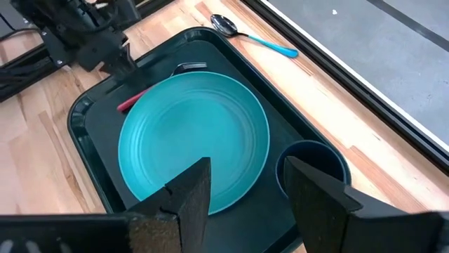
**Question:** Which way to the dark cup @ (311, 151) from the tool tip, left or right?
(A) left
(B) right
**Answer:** B

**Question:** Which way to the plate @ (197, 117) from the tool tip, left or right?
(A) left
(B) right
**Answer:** A

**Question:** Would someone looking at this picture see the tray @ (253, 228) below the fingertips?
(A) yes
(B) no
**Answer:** A

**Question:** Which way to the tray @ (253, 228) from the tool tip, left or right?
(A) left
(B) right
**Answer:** B

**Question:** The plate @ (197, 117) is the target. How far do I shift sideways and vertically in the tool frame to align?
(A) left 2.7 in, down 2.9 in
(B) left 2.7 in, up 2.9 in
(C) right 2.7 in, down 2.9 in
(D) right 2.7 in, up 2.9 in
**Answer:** A

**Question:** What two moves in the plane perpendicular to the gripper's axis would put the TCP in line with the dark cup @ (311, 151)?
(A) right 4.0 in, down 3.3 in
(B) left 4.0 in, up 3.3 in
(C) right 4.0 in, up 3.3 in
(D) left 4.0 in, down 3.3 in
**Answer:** A

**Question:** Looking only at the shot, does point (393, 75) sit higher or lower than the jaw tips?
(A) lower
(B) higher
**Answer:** B

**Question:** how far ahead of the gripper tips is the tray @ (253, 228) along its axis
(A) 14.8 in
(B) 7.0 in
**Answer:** B

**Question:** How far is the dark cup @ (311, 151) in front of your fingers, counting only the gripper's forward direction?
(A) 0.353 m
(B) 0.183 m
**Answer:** B

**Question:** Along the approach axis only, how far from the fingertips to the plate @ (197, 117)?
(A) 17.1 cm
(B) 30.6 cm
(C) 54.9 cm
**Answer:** B

